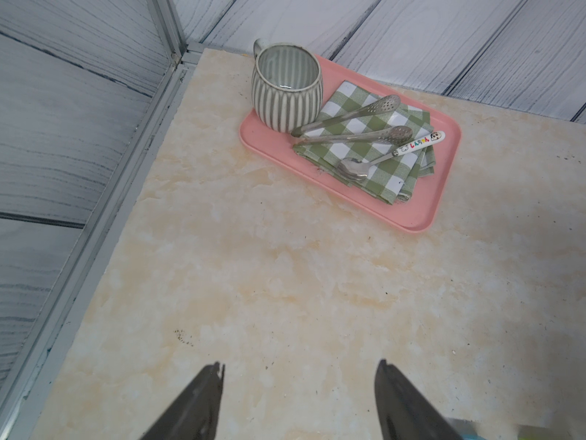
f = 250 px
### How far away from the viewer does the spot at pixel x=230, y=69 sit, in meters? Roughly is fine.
0.43

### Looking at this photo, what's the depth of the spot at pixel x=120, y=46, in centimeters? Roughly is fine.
39

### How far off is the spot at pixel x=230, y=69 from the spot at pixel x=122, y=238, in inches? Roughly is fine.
12

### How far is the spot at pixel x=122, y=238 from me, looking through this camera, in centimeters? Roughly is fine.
31

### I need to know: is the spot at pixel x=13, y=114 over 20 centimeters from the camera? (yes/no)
Yes

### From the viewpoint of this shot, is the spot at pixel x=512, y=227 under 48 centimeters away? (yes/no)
Yes

